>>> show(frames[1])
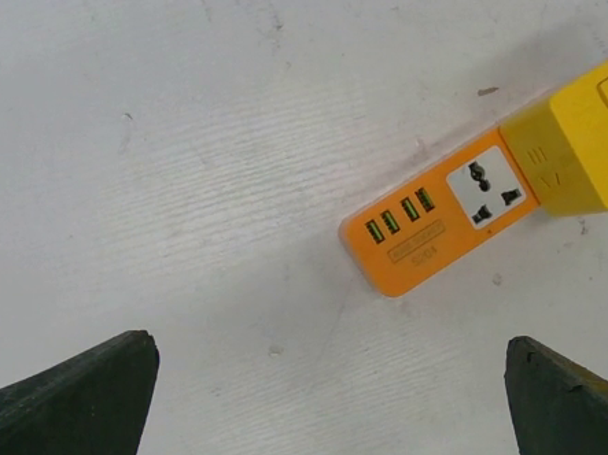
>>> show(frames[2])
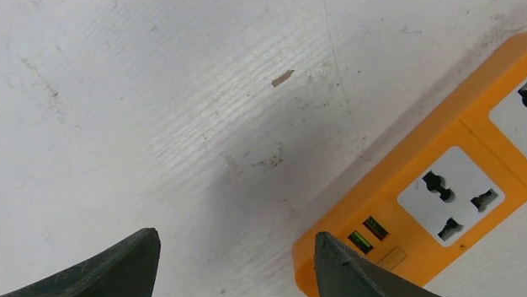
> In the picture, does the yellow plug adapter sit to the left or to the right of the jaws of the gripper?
right
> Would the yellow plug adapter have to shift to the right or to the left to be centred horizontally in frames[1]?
left
